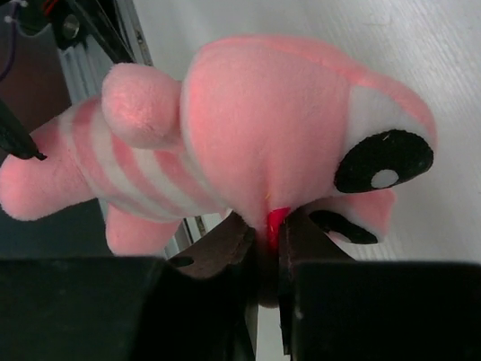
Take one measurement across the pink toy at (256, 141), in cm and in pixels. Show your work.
Actual size ≈ 15.1 cm
Edge pixels: (42, 152), (435, 133)
Size in the image = sqrt((435 - 42)^2 + (152 - 133)^2) = 393 px
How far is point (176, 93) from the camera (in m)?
0.120
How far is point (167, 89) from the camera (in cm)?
11.9
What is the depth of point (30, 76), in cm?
46.4
